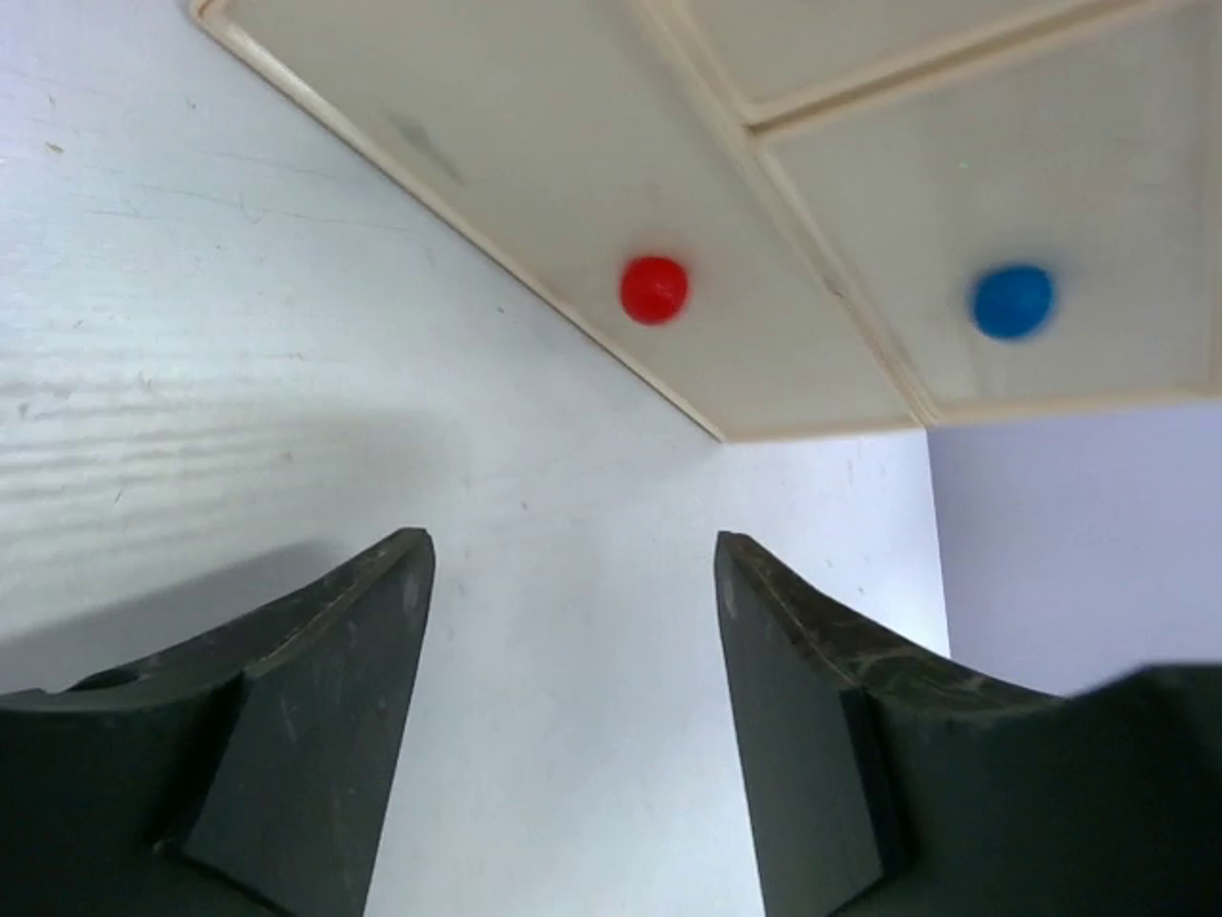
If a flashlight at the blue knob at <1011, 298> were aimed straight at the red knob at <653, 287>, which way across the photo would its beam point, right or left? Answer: left
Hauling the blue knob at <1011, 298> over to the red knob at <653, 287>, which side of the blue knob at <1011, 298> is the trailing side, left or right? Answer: right
